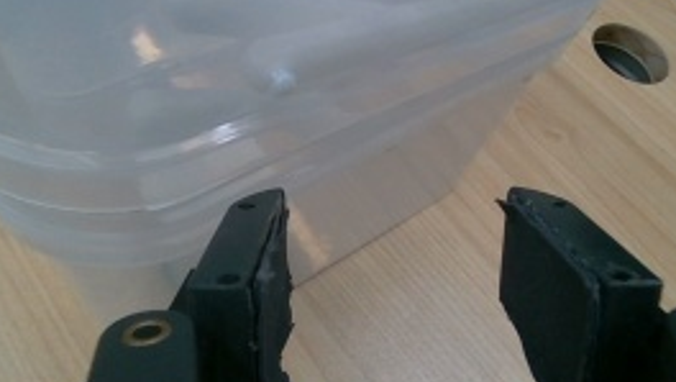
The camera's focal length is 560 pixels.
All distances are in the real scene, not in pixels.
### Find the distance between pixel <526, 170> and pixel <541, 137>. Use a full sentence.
The straight-line distance between pixel <526, 170> and pixel <541, 137> is 1.0 inches.

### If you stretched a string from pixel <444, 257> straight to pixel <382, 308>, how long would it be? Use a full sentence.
Pixel <444, 257> and pixel <382, 308> sit about 1.4 inches from each other.

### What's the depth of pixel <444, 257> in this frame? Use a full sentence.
Seen from the camera, pixel <444, 257> lies at a depth of 9.2 inches.

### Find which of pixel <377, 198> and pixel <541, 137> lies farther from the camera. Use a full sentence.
Between pixel <541, 137> and pixel <377, 198>, the one that lies farther from the camera is pixel <541, 137>.

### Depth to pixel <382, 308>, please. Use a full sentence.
The z-distance from the camera to pixel <382, 308> is 8.6 inches.

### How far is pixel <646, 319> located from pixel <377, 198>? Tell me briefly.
Straight-line distance, pixel <646, 319> to pixel <377, 198>: 5.6 inches.

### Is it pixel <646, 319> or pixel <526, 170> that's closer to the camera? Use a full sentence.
In this photo, of pixel <646, 319> and pixel <526, 170>, the one closer to the camera is pixel <646, 319>.

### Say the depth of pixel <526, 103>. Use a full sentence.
In camera coordinates, pixel <526, 103> has a depth of 11.5 inches.

